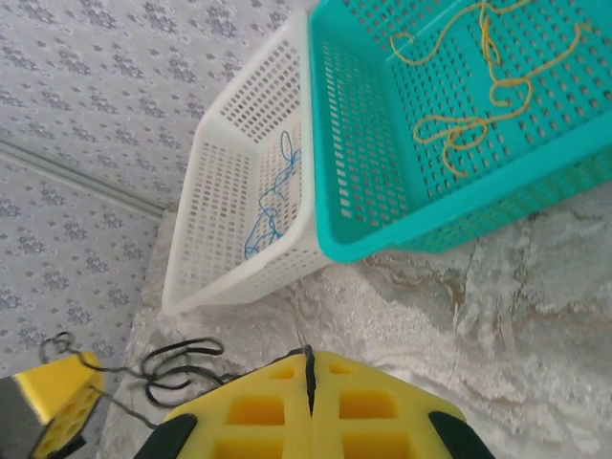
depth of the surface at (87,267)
The camera is 81.5 cm from the surface at (87,267).

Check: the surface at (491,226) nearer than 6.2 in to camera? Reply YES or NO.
NO.

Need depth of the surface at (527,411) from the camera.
It's roughly 23.0 cm from the lens.

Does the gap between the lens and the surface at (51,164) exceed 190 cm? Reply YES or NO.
NO.

